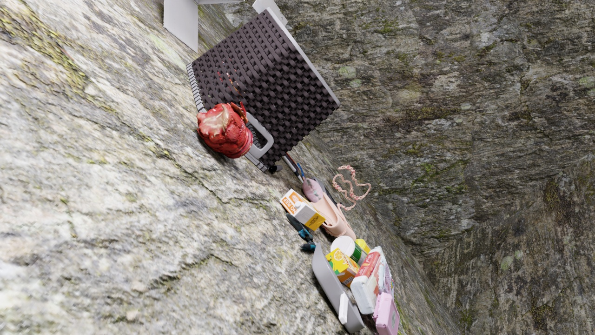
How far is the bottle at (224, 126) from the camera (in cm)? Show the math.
Opposite edges: (231, 102), (231, 158)
Real size ≈ 10.5 cm
Apparent size = 158 − 102 = 56 px
Focal length ≈ 430 px
Distance = focal length × real size ÷ apparent size = 430 × 10.5 ÷ 56 = 80.6 cm
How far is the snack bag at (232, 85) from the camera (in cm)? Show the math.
Opposite edges: (220, 61), (248, 104)
Real size ≈ 14.9 cm
Apparent size = √((248 − 220)² + (104 − 61)²) = 51 px
Distance = focal length × real size ÷ apparent size = 430 × 14.9 ÷ 51 = 125.6 cm
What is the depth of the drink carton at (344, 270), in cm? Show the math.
Opposite edges: (326, 254), (352, 280)
Real size ≈ 8.7 cm
Apparent size = √((352 − 326)² + (280 − 254)²) = 37 px
Distance = focal length × real size ÷ apparent size = 430 × 8.7 ÷ 37 = 101.1 cm
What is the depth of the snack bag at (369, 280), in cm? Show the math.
Opposite edges: (380, 246), (363, 314)
Real size ≈ 16.5 cm
Apparent size = √((380 − 363)² + (314 − 246)²) = 70 px
Distance = focal length × real size ÷ apparent size = 430 × 16.5 ÷ 70 = 101.4 cm
